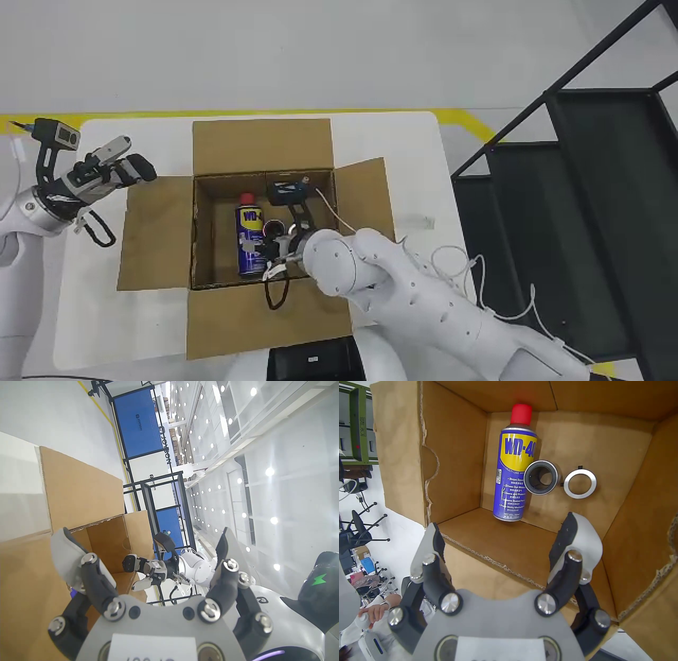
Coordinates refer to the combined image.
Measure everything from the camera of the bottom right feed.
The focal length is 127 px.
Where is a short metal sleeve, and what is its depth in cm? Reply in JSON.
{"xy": [541, 478], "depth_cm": 23.6}
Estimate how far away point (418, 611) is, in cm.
6.8
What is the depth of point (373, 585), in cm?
235.1
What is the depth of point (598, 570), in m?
0.18
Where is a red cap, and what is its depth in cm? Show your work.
Location: (521, 414)
Endpoints: (511, 413), (531, 415)
Size in pixels = √((531 - 511)² + (415 - 413)²) = 20 px
Actual size ≈ 3.2 cm
Depth = focal length × actual size / size in pixels = 127 × 3.2 / 20 = 20.3 cm
